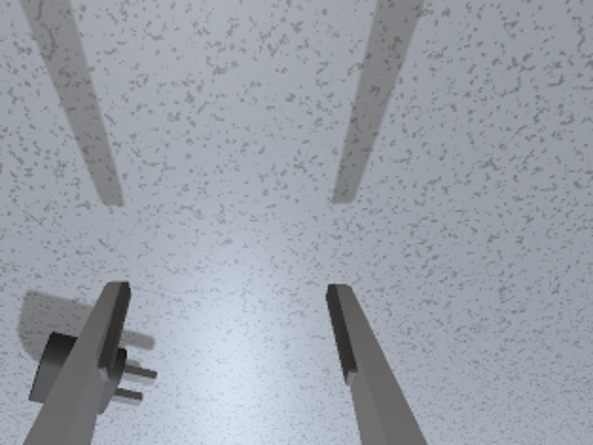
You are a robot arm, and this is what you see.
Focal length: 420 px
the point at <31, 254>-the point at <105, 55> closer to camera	point at <105, 55>
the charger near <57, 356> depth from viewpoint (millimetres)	164
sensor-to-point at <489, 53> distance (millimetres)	120
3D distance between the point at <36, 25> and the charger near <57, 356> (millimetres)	132
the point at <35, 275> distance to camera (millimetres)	151
